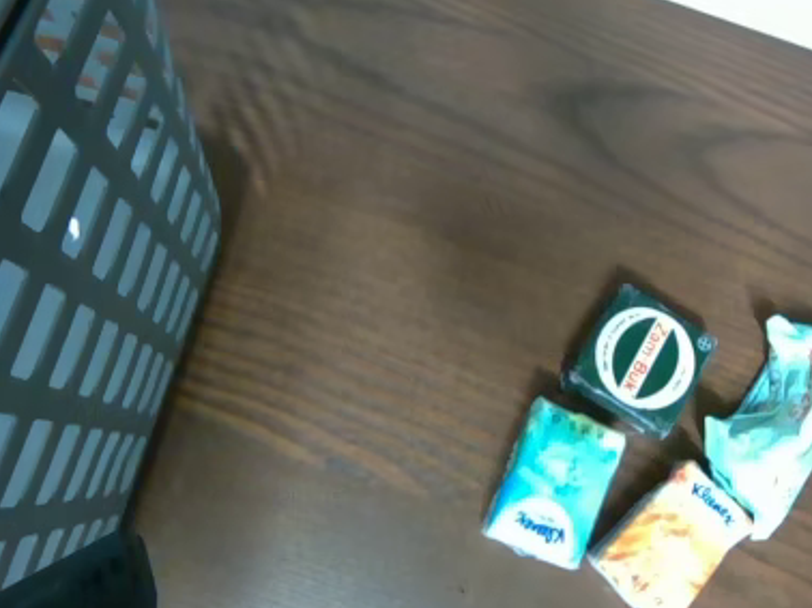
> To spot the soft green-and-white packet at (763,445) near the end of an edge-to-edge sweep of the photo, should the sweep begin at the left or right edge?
left
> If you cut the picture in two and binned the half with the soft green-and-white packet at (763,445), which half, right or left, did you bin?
right
